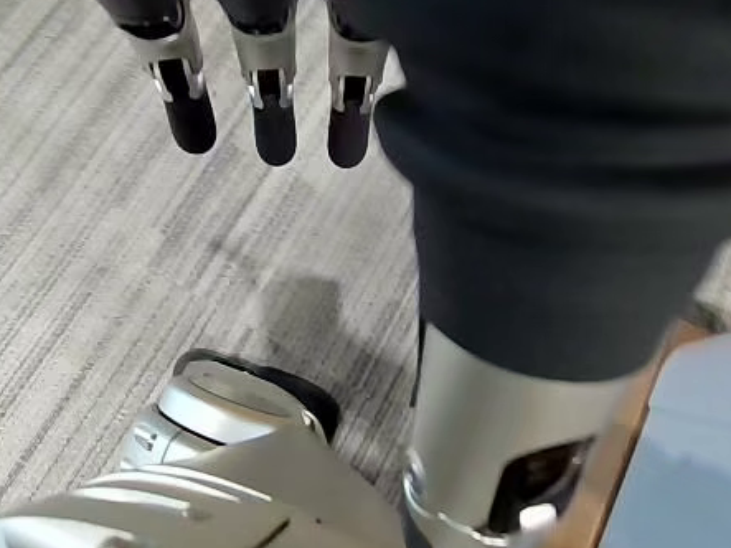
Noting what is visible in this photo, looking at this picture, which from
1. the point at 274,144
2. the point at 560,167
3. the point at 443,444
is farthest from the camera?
the point at 274,144

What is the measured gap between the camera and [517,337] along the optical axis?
2.78 inches

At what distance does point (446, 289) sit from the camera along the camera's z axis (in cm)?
7.3

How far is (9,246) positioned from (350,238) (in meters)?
0.369

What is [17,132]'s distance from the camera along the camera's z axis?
0.534m

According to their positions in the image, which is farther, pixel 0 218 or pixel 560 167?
pixel 0 218

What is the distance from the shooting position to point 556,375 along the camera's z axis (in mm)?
73

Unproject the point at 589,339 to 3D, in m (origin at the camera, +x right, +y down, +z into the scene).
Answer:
(0.030, 0.009, 0.069)

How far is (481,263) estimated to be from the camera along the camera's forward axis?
0.218 feet

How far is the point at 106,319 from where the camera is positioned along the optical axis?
1.665 ft

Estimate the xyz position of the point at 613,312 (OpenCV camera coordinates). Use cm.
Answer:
(3.2, 0.5, 6.7)

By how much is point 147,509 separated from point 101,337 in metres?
0.426

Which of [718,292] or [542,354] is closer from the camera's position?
[542,354]

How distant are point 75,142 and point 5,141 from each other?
74 millimetres

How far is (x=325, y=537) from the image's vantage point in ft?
0.528

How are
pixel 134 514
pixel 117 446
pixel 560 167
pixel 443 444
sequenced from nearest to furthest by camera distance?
1. pixel 560 167
2. pixel 443 444
3. pixel 134 514
4. pixel 117 446

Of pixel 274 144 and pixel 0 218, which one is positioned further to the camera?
pixel 0 218

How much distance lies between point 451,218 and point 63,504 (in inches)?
5.28

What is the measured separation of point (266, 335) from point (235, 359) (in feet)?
0.133

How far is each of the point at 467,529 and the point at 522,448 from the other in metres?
0.026

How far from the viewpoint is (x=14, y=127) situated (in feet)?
1.753

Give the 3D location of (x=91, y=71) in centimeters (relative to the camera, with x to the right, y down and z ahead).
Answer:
(-31.9, -23.5, 56.2)

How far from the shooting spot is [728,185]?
0.184 ft
